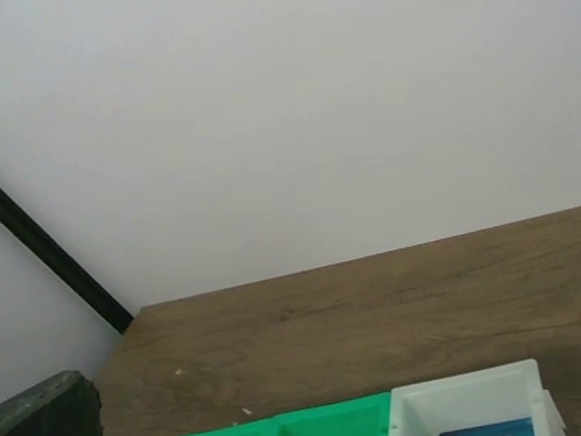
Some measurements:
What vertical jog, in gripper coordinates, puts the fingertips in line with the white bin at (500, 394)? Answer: 23.3 cm down
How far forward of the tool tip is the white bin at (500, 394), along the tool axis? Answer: 24.7 cm
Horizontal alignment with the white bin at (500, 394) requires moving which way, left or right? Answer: right
